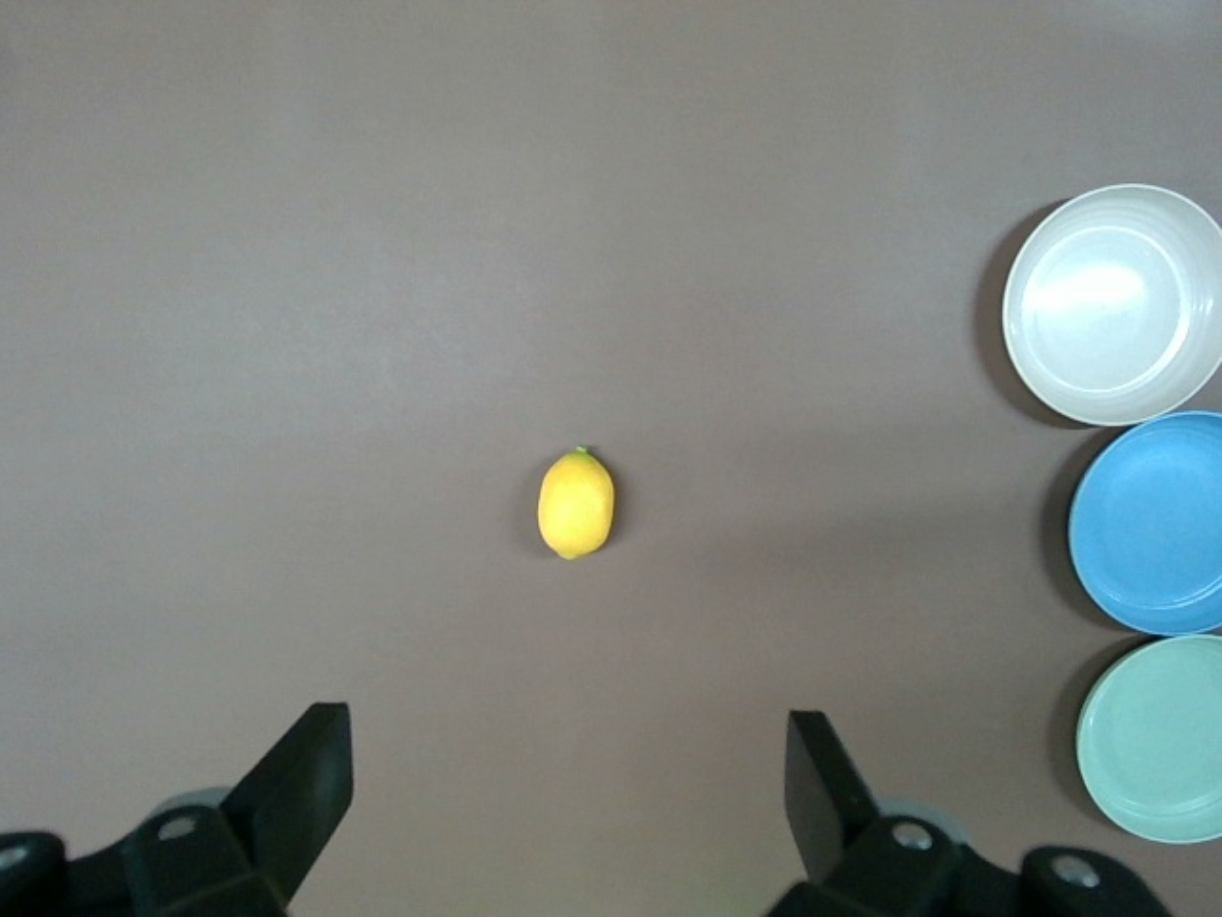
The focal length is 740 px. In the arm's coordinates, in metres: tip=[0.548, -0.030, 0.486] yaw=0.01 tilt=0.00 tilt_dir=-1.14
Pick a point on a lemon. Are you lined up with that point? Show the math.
Lemon: at (579, 491)
Spot straight below the gripper: (604, 495)
Gap right in the image ≈ -0.020 m
Gap up in the image ≈ 0.003 m
Image right, in the arm's axes = (cos(yaw), sin(yaw)) = (cos(0.01), sin(0.01)) = (1.000, 0.010)
Image up, in the arm's axes = (-sin(yaw), cos(yaw)) = (-0.010, 1.000)
Move = gap right × image right + gap up × image up = -0.020 × (1.000, 0.010) + 0.003 × (-0.010, 1.000) = (-0.020, 0.003) m
Goal = tip + move = (0.548, -0.030) + (-0.020, 0.003) = (0.528, -0.027) m
Length of the move = √((-0.020)² + 0.003²) = 0.02022 m
Lined up (within 0.02 m)? 0.02022 ≥ 0.02, so no
